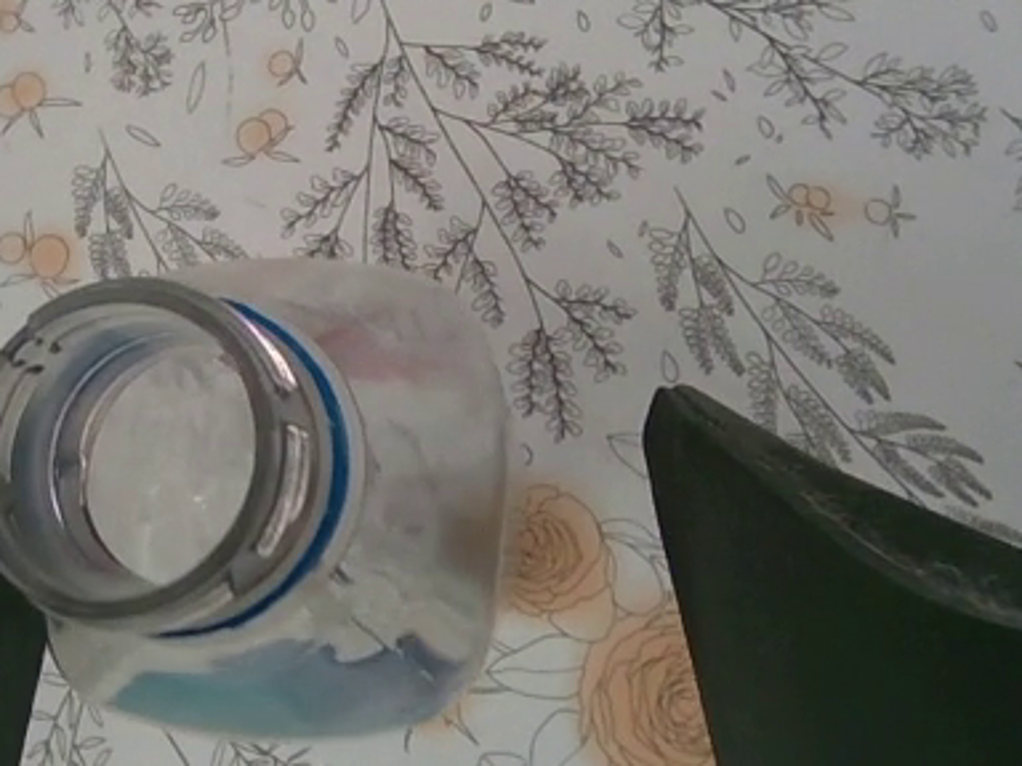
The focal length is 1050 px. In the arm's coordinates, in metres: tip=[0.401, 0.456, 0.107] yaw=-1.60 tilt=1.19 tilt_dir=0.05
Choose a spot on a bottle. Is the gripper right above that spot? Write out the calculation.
Bottle: pixel (232, 469)
Where the gripper would land: (365, 406)
Error right in the picture ≈ -0.001 m
Error up in the picture ≈ -0.016 m
Picture right, in the arm's axes = (cos(yaw), sin(yaw)) = (cos(-1.60), sin(-1.60)) = (-0.029, -1.000)
Picture up, in the arm's axes = (-sin(yaw), cos(yaw)) = (1.000, -0.029)
Move = error right · picture right + error up · picture up = -0.001 · (-0.029, -1.000) + (-0.016) · (1.000, -0.029) = (-0.016, 0.001) m
New position = tip + move = (0.401, 0.456) + (-0.016, 0.001) = (0.385, 0.457) m
Length of the move = √((-0.016)² + 0.001²) = 0.016 m
Lined up (within 0.02 m)? 0.016 < 0.02, so yes
